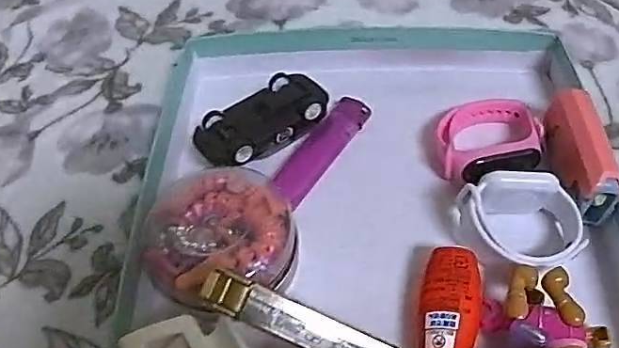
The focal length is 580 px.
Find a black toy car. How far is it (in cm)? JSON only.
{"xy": [276, 115], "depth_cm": 29.7}
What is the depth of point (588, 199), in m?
0.257
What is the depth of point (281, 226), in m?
0.260
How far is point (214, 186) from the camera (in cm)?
26.9
